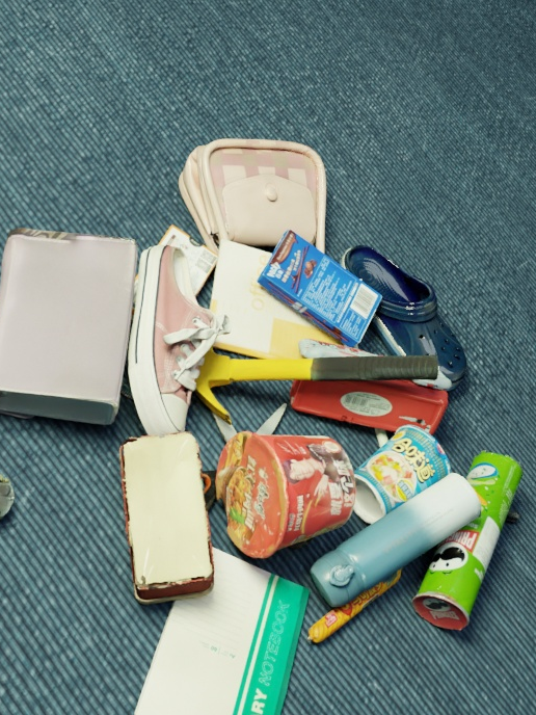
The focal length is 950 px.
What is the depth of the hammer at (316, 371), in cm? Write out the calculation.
Edge pixels: (200, 372), (436, 377)
Actual size across the line of sight ~ 28.5 cm
Size in the image = sqrt((436 - 200)**2 + (377 - 372)**2) = 236 px
Distance from the camera = focal length * actual size / size in the image = 950 * 28.5 / 236 = 114.7 cm
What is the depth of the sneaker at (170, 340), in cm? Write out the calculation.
Edge pixels: (180, 250), (153, 435)
Actual size across the line of sight ~ 21.4 cm
Size in the image = sqrt((180 - 153)**2 + (435 - 250)**2) = 187 px
Distance from the camera = focal length * actual size / size in the image = 950 * 21.4 / 187 = 108.7 cm
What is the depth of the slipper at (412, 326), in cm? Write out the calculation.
Edge pixels: (369, 246), (441, 388)
Actual size across the line of sight ~ 22.5 cm
Size in the image = sqrt((441 - 369)**2 + (388 - 246)**2) = 159 px
Distance from the camera = focal length * actual size / size in the image = 950 * 22.5 / 159 = 134.4 cm
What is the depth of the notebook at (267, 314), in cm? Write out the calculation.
Edge pixels: (215, 341), (334, 340)
Actual size across the line of sight ~ 15.7 cm
Size in the image = sqrt((334 - 215)**2 + (341 - 340)**2) = 119 px
Distance from the camera = focal length * actual size / size in the image = 950 * 15.7 / 119 = 125.3 cm
